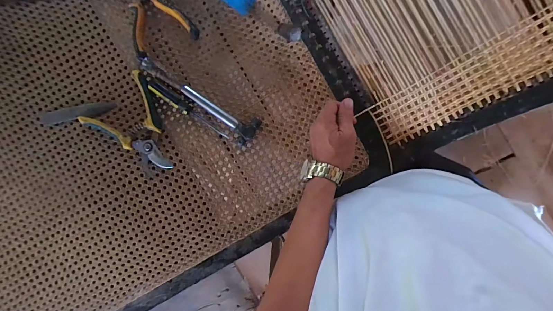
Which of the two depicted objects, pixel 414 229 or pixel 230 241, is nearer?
pixel 414 229

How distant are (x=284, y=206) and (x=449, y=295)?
1.035 feet

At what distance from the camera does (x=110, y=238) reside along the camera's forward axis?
0.504 m

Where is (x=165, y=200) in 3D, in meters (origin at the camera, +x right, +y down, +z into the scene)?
(-0.207, 0.084, 0.498)

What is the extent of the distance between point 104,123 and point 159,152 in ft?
0.370

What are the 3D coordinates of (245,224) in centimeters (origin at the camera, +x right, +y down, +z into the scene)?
(-5.9, 12.9, 50.2)

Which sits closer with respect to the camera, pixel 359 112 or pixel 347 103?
pixel 347 103

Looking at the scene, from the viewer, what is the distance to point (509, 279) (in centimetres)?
21.5

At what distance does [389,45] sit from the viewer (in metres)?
0.475

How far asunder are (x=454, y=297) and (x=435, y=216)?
0.312 feet

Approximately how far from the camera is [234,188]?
0.502 meters

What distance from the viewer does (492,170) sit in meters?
1.141

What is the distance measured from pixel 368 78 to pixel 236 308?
56.7cm

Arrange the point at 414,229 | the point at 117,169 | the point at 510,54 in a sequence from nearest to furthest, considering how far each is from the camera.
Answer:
the point at 414,229 → the point at 510,54 → the point at 117,169

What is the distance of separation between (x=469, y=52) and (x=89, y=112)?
0.662 metres

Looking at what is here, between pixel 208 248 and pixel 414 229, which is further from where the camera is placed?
pixel 208 248

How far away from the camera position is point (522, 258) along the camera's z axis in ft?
0.746

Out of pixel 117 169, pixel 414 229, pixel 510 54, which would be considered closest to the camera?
pixel 414 229

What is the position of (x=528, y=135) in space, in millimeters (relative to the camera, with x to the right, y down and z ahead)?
(1096, -85, 1162)

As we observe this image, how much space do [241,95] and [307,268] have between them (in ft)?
1.049

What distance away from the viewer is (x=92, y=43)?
0.498 metres

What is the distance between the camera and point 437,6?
0.430m

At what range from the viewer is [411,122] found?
48.6 centimetres
